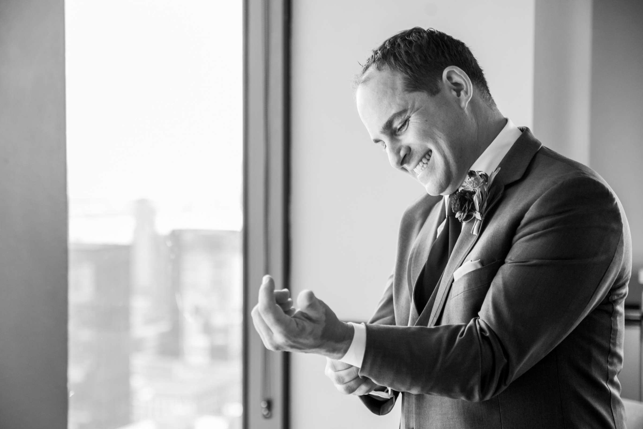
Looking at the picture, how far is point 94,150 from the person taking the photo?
194 centimetres

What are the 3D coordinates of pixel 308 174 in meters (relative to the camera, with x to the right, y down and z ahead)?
(-0.05, -0.16, 2.31)

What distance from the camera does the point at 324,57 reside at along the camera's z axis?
89.2 inches

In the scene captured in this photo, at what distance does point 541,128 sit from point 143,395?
1.81 metres

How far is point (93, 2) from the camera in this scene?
1905 millimetres

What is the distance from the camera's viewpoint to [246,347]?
2311mm

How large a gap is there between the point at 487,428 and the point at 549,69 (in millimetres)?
1542

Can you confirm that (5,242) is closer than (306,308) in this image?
No

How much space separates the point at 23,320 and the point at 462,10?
1.71 meters

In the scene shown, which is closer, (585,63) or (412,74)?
(412,74)

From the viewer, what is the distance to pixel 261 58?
2.28m

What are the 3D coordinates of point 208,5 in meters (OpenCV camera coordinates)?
(-0.46, -0.85, 2.29)

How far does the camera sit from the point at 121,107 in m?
2.04

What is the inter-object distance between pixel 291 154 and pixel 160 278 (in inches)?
28.7

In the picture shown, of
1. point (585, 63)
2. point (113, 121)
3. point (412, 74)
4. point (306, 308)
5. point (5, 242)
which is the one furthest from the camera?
point (585, 63)

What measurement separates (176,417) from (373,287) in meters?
0.97

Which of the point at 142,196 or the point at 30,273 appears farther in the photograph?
the point at 142,196

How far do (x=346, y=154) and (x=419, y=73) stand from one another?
104 cm

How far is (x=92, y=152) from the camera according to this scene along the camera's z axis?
1932 millimetres

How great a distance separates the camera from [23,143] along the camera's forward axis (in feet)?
5.04

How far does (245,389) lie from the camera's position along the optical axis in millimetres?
2324

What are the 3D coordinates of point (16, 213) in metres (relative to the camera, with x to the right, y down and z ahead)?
(-0.83, 0.00, 1.54)

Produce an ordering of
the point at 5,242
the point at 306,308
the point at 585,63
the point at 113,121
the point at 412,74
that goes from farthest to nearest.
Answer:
the point at 585,63, the point at 113,121, the point at 5,242, the point at 412,74, the point at 306,308
